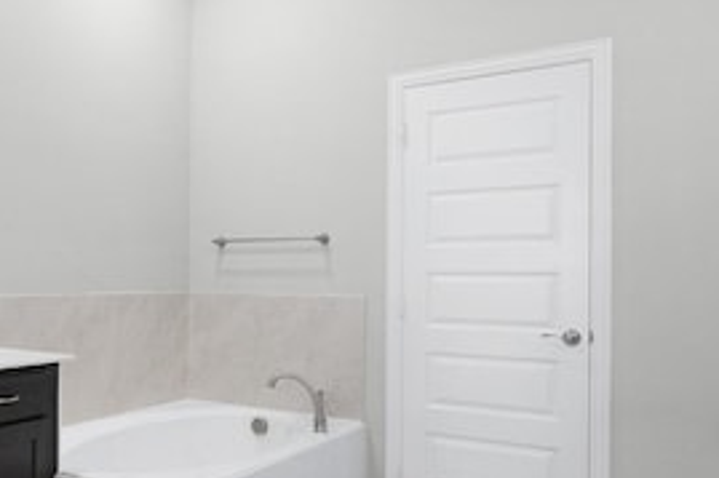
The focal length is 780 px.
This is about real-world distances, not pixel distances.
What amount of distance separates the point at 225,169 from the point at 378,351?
122cm

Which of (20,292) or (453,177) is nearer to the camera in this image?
(20,292)

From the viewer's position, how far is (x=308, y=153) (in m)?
3.82

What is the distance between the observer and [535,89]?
341cm

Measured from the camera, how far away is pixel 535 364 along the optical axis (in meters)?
3.36

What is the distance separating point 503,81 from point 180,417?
2021 mm

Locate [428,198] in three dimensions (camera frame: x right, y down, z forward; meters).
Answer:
(0.27, -0.17, 3.57)

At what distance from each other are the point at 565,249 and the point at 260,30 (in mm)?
1807

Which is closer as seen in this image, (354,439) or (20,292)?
(20,292)

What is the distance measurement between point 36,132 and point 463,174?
182cm

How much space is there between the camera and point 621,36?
3.30 meters

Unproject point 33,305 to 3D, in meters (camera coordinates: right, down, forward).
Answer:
(-1.33, 0.27, 2.97)

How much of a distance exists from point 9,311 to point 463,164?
1999mm

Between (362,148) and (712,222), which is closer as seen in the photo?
(712,222)

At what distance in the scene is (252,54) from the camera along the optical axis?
13.0 feet

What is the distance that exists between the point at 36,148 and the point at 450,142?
1769 mm

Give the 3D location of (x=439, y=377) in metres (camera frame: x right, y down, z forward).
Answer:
(0.32, 0.61, 3.52)

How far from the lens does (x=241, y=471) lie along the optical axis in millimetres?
2647

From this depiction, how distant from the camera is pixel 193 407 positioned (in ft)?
12.2

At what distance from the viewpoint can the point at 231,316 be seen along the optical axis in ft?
12.9

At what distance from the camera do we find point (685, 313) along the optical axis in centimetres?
316
